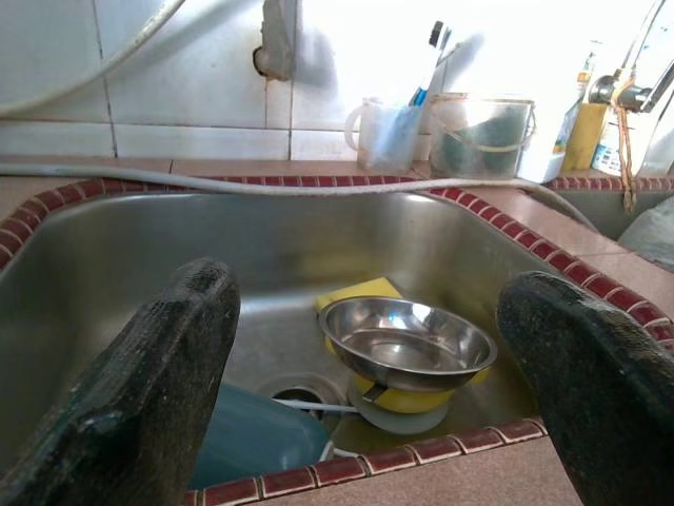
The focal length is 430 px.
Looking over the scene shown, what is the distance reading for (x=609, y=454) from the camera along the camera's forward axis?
6.7 centimetres

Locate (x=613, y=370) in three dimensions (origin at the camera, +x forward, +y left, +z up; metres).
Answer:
(0.066, -0.043, -0.019)

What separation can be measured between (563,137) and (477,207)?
0.170 metres

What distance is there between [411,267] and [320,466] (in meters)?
0.370

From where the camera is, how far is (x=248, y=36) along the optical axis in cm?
44.2

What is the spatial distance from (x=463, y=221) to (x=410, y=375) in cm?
21.2

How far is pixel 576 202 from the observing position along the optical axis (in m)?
0.572

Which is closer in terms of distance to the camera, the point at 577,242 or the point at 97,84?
the point at 577,242

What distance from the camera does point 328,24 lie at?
1.517ft

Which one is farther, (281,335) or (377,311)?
(281,335)

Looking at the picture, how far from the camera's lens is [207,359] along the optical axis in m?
0.082

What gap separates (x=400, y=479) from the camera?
15.3 centimetres

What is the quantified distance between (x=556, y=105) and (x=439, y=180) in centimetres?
16.6

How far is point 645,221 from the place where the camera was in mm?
578

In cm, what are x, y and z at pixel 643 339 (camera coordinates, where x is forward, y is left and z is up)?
(6.7, -4.9, -1.4)

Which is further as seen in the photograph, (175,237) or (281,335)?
(281,335)

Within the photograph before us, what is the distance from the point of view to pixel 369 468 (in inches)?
6.19
